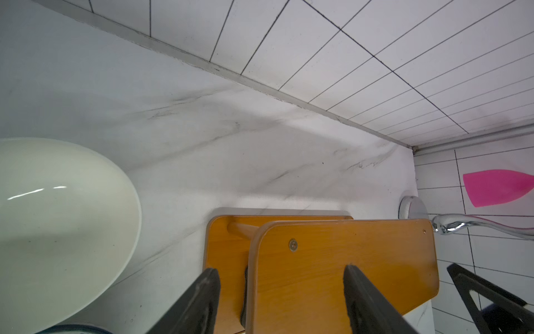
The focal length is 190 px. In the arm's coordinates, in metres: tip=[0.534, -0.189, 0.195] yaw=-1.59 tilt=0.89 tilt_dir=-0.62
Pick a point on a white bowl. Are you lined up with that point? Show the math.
White bowl: at (71, 208)
Where the gripper would land if lowered vertically: (245, 260)
Offset right in the image ≈ -0.116 m
Offset up in the image ≈ 0.034 m
Image right, in the arm's axes = (cos(yaw), sin(yaw)) = (cos(-1.59), sin(-1.59)) = (-0.019, -1.000)
Image up, in the arm's axes = (-sin(yaw), cos(yaw)) = (1.000, -0.019)
Move = offset right × image right + offset up × image up = -0.116 × (-0.019, -1.000) + 0.034 × (1.000, -0.019) = (0.036, 0.115) m
Goal = tip + move = (0.534, -0.189) + (0.036, 0.115) = (0.570, -0.074) m
Distance to move = √(0.036² + 0.115²) = 0.121 m
Lined up (within 0.02 m)? 0.121 ≥ 0.02, so no
